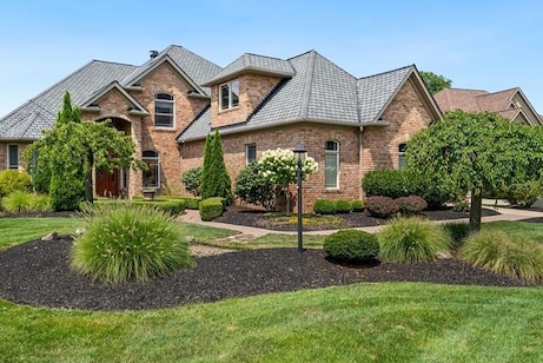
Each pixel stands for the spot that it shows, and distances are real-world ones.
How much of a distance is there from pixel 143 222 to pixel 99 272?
37.6 inches

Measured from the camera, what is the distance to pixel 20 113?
22.3 m

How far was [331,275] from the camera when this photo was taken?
7.30m

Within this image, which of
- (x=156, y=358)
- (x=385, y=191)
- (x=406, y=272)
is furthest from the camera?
(x=385, y=191)

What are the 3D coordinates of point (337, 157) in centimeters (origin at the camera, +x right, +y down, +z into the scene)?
(249, -92, 1766)

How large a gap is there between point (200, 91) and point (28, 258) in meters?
18.1

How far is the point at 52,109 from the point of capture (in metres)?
23.0

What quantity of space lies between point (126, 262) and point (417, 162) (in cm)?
603

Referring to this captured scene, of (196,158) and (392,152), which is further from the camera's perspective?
(196,158)

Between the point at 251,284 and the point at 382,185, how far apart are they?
11.2 m

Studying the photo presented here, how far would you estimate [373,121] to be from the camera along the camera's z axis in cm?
1739

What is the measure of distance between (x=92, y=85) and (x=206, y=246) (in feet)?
59.1

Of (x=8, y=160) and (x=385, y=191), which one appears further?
(x=8, y=160)

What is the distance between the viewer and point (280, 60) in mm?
21090

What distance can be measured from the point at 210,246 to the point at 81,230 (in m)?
2.70

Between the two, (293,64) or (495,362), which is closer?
(495,362)

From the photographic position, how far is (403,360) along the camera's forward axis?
4321 millimetres

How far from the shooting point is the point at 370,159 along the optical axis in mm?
18027

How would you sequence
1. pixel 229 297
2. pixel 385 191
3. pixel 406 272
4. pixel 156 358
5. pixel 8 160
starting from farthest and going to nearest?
pixel 8 160 > pixel 385 191 > pixel 406 272 > pixel 229 297 > pixel 156 358

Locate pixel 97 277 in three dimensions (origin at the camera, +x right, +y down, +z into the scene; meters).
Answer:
(-2.50, 1.38, 6.60)

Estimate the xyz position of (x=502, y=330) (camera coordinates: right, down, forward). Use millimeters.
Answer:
(2528, 1632, 5173)

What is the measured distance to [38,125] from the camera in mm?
21348

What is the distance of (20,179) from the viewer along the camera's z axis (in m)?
19.4
